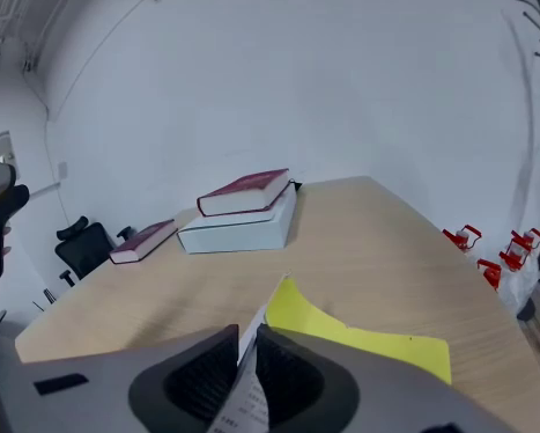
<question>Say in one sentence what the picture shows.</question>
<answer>The picture shows a gripper's view of a light wood table with dark red books, a pale box and a yellow sheet against a white wall.</answer>
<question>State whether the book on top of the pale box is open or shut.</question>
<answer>It is shut.</answer>
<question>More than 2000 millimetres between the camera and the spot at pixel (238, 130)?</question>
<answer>No</answer>
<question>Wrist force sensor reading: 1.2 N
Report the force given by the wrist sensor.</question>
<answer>1.2 N</answer>
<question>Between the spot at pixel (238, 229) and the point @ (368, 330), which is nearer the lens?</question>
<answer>The point @ (368, 330)</answer>
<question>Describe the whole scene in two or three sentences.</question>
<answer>A light wood table stands in front of a plain white wall, with a dark red book on top of a pale box and another dark red book lying beside it. In the foreground, black gripper fingers are near a yellow sheet and a white printed piece. A black office chair is visible on the left, and some red and white items are at the right edge.</answer>
